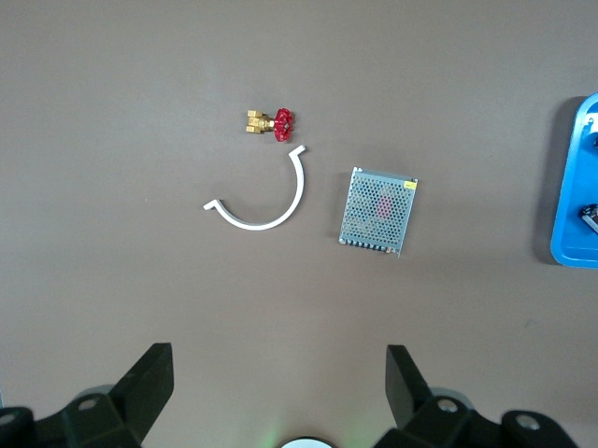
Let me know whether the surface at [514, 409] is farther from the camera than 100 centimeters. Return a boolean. false
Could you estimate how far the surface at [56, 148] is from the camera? approx. 64.6 centimeters
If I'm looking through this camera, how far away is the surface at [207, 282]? approx. 66.7 centimeters
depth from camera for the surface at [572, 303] approx. 60.5 centimeters
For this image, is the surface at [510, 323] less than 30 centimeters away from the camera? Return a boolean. false
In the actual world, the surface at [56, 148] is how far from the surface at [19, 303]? approx. 32.6 centimeters
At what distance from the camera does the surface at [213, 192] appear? approx. 63.3 centimeters
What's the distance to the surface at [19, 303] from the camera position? approx. 71.6 centimeters
